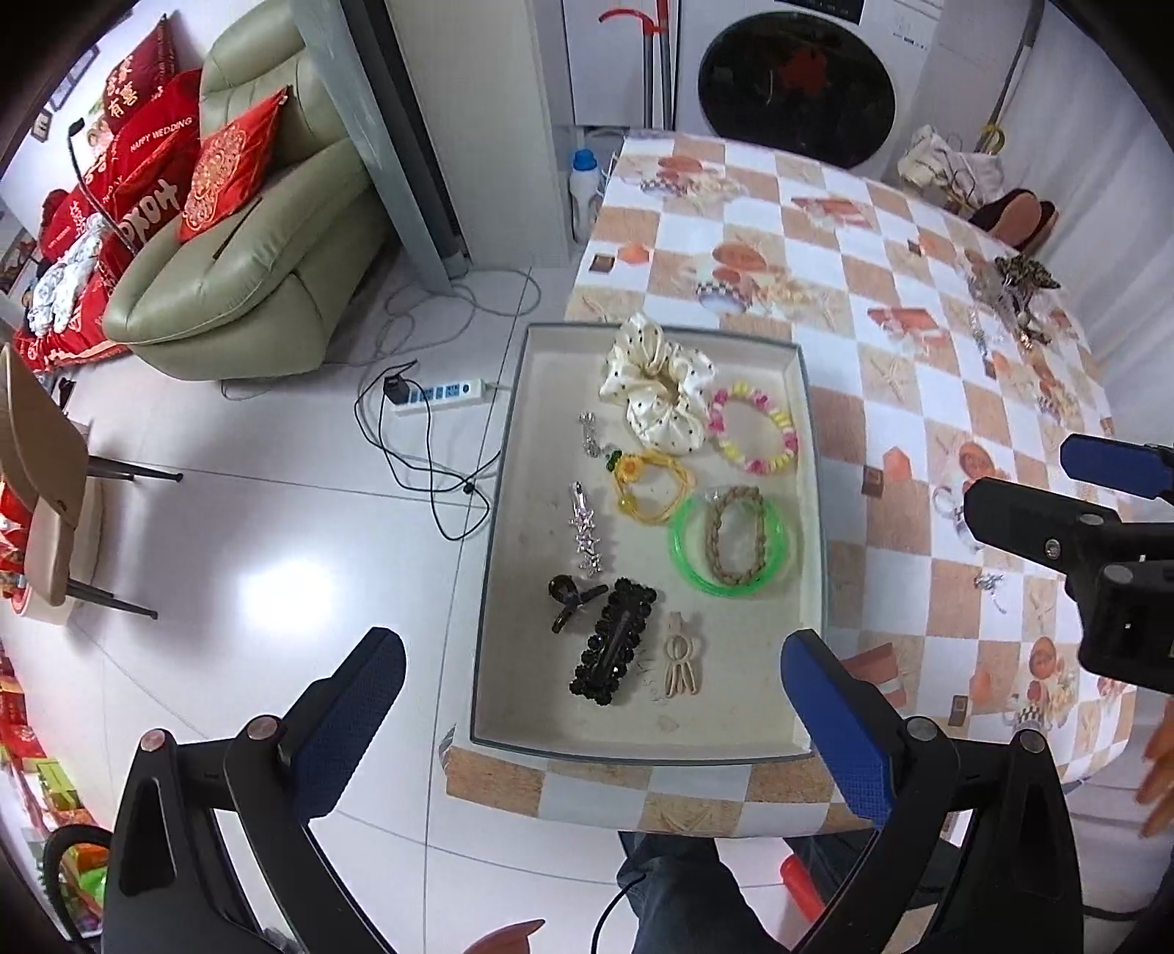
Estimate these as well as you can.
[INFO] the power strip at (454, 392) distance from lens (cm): 96.7
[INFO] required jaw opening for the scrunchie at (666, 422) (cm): 8.5
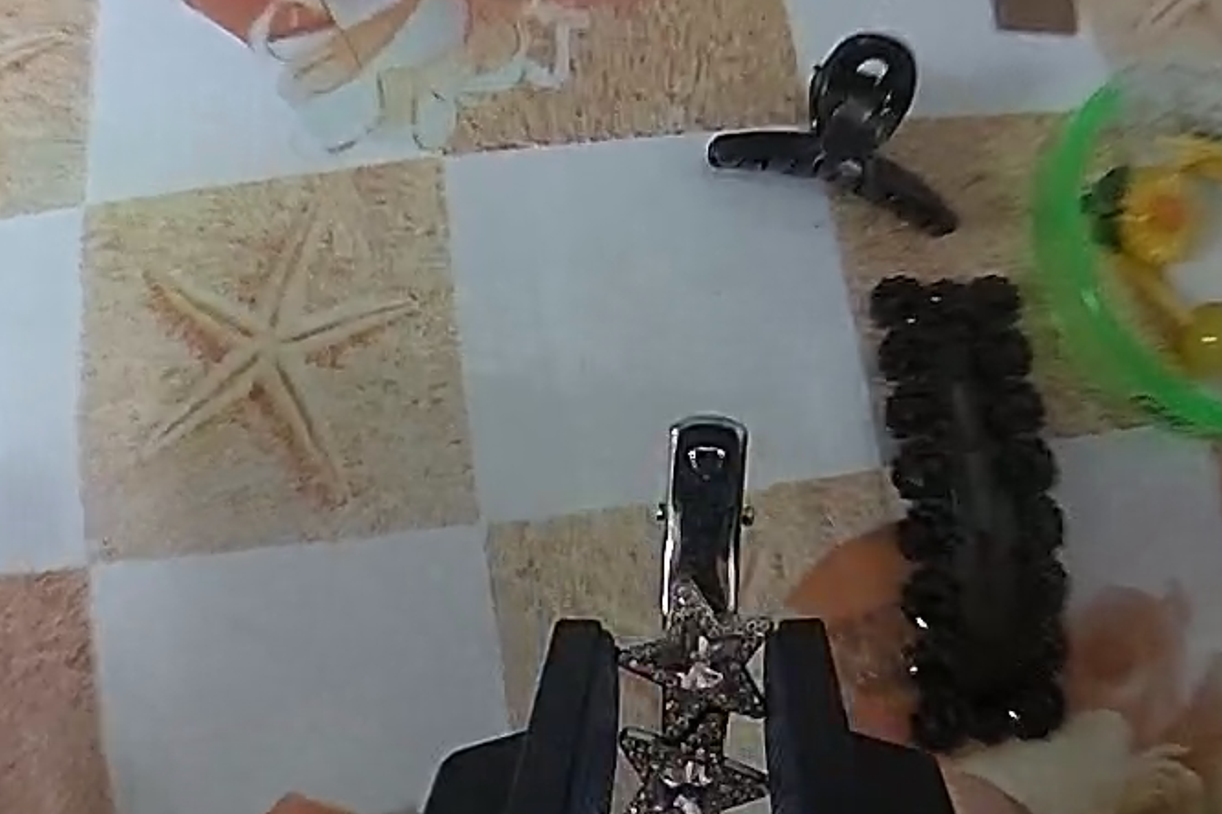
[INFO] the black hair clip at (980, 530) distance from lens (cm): 17.8
